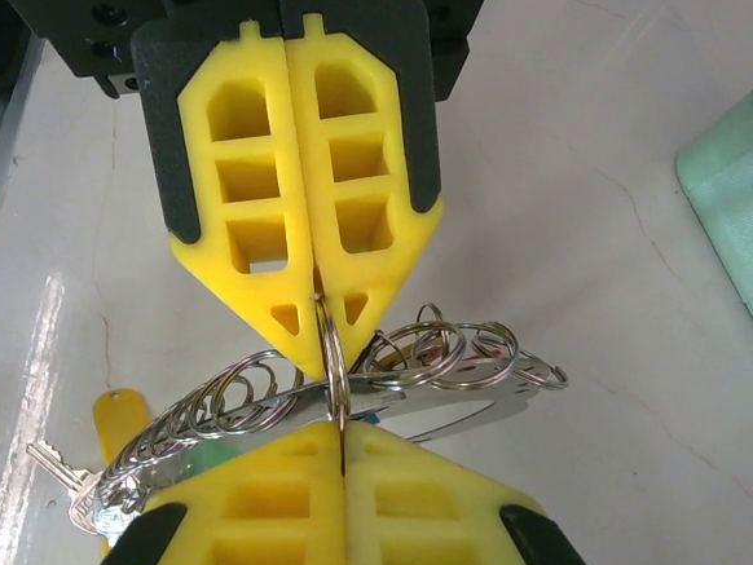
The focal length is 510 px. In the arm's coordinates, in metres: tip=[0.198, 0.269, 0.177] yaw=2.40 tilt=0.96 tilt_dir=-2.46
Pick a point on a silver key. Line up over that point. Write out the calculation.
Silver key: at (78, 481)
Spot straight below the gripper: (272, 497)
Gap right in the picture ≈ -0.087 m
Gap up in the picture ≈ 0.005 m
Picture right, in the arm's axes = (cos(yaw), sin(yaw)) = (cos(2.40), sin(2.40)) = (-0.737, 0.675)
Picture up, in the arm's axes = (-sin(yaw), cos(yaw)) = (-0.675, -0.737)
Move = gap right × picture right + gap up × picture up = -0.087 × (-0.737, 0.675) + 0.005 × (-0.675, -0.737) = (0.061, -0.062) m
Target = tip + move = (0.198, 0.269) + (0.061, -0.062) = (0.259, 0.207) m
Distance to move = √(0.061² + (-0.062)²) = 0.087 m
Lined up before moving (within 0.02 m)? 0.087 ≥ 0.02, so no
